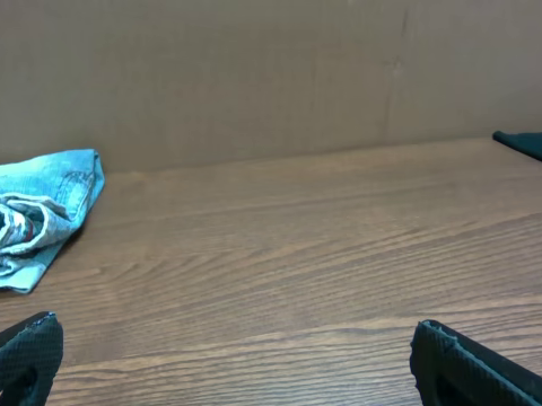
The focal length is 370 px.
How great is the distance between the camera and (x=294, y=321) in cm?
31.9

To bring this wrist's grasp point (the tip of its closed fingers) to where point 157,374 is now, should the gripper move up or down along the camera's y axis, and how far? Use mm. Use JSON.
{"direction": "down", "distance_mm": 96}

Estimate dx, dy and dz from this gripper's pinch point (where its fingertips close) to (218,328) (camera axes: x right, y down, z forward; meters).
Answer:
(-0.036, 0.074, 0.216)

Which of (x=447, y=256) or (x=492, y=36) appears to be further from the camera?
(x=492, y=36)

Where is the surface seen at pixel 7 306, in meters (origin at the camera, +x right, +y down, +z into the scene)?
(-0.250, 0.098, 0.325)

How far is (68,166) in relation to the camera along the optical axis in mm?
477

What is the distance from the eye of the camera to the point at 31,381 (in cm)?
7.9

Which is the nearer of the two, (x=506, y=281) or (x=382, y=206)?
(x=506, y=281)

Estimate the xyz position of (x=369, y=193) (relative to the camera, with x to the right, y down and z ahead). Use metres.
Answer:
(0.136, -0.013, 0.526)

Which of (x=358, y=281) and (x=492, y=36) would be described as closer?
(x=358, y=281)

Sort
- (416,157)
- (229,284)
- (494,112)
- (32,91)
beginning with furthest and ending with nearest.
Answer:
1. (494,112)
2. (416,157)
3. (32,91)
4. (229,284)

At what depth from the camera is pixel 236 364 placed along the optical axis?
0.28 meters

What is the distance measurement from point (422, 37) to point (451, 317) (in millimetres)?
458

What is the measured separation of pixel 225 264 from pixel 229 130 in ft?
0.92

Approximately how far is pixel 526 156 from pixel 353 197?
342mm

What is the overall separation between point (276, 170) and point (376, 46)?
9.75 inches

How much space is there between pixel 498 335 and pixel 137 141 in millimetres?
516

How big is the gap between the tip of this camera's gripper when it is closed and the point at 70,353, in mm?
259

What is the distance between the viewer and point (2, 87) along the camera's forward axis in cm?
47.9

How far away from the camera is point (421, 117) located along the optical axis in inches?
26.60

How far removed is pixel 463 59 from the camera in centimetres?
63.5

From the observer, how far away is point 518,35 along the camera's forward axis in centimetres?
63.9

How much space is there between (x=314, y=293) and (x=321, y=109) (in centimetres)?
36.1

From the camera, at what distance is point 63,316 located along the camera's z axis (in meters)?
0.32

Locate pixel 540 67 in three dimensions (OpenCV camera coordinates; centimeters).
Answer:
(47.0, -23.9, 68.1)

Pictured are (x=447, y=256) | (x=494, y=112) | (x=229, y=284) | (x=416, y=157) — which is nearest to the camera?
(x=229, y=284)

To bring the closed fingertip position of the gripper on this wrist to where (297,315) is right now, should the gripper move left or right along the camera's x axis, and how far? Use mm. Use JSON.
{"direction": "right", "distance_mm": 32}
